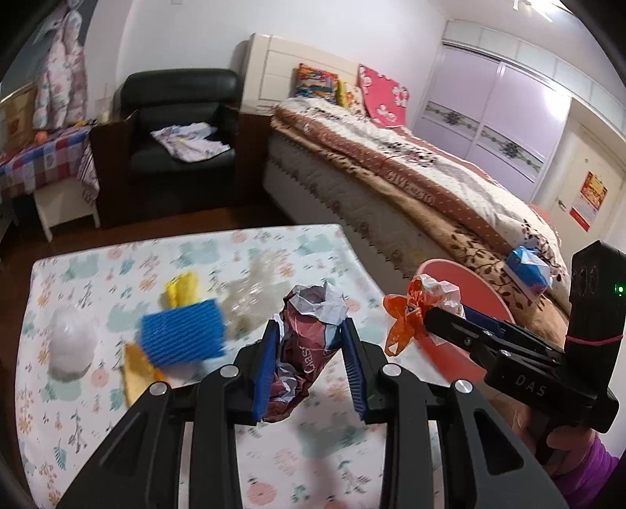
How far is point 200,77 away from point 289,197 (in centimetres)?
107.3

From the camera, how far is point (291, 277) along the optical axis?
0.318 m

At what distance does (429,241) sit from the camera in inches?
24.29

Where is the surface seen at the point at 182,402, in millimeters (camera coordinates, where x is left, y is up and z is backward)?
(43, -45, -62)

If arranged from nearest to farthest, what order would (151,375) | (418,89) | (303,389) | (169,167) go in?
1. (303,389)
2. (151,375)
3. (169,167)
4. (418,89)

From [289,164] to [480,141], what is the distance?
2.415 m

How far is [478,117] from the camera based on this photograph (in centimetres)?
187.8

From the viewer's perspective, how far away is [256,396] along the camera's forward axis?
0.225ft

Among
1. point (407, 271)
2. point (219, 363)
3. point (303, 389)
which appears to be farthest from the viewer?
point (407, 271)

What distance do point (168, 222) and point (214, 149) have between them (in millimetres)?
432

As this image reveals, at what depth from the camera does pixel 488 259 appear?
20.11 inches

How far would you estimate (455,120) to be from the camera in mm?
2146

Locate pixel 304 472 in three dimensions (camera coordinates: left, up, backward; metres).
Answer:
(0.006, -0.172, -0.147)

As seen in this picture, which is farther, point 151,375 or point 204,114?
point 204,114

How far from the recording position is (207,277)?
28.1cm

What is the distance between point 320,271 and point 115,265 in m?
0.289

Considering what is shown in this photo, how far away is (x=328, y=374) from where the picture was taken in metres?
0.228

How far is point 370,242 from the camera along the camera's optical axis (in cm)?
80.3

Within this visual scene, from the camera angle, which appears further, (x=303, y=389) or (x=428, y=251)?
(x=428, y=251)

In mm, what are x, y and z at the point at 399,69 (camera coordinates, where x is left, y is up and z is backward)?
(-965, 2165, -1856)

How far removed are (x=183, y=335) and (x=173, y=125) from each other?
1.337m

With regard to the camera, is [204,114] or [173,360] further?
[204,114]

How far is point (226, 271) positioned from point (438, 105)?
3312mm
